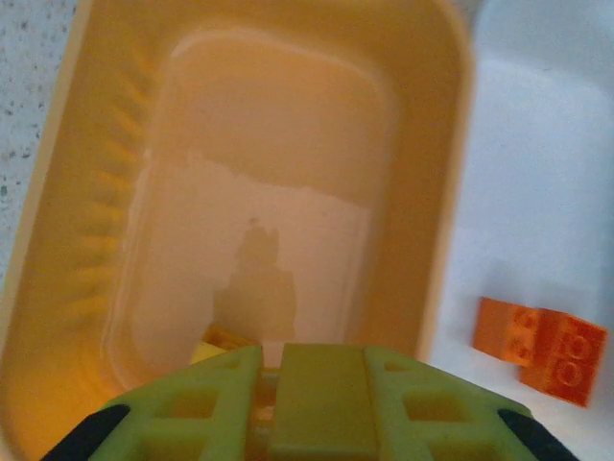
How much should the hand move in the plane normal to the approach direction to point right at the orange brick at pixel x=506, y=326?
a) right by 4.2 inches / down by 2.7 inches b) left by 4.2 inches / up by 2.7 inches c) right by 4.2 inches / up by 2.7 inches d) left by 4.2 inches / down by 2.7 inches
a
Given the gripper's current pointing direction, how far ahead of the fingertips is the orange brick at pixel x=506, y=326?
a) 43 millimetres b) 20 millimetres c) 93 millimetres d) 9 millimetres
c
